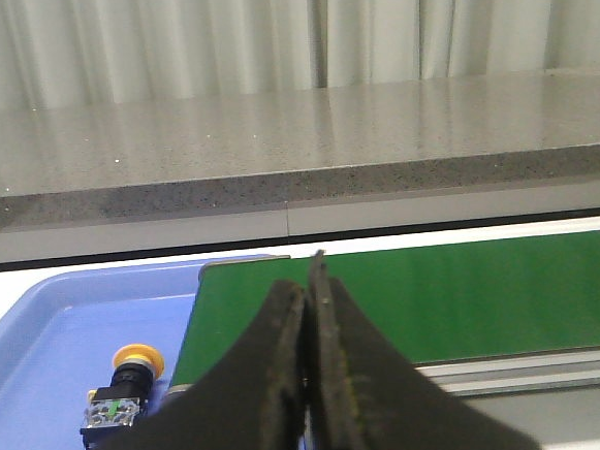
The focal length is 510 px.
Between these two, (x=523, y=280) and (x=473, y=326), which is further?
(x=523, y=280)

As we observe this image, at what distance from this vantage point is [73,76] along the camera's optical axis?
3.833ft

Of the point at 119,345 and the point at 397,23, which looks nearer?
the point at 119,345

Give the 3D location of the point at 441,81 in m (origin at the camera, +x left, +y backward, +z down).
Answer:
(-0.319, -1.123, -0.324)

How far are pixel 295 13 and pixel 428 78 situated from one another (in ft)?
1.121

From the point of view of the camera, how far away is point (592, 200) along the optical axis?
2.056 feet

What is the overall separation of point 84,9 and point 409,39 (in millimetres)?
732

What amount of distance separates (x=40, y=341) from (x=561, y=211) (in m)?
0.597

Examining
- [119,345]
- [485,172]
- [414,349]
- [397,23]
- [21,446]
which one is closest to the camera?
[414,349]

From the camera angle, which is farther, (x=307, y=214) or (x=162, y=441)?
(x=307, y=214)

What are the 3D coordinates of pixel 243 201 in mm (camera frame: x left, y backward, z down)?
(68, -607, -28)

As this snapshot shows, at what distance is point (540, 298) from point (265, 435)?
1.125 ft

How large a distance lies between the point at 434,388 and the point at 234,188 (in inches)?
21.17

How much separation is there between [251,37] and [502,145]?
2.354 ft

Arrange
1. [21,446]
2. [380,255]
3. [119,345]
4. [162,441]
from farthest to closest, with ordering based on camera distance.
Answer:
[119,345], [380,255], [21,446], [162,441]

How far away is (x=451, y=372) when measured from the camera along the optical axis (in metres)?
0.310

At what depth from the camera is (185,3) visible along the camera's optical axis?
110.9cm

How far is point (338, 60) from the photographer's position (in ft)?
3.819

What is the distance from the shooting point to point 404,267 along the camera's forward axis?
415mm

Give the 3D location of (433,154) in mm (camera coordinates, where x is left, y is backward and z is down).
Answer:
(-161, -607, -86)

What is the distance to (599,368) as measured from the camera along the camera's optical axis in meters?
0.314

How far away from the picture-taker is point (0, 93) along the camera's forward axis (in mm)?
1123

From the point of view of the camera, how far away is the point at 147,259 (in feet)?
2.052
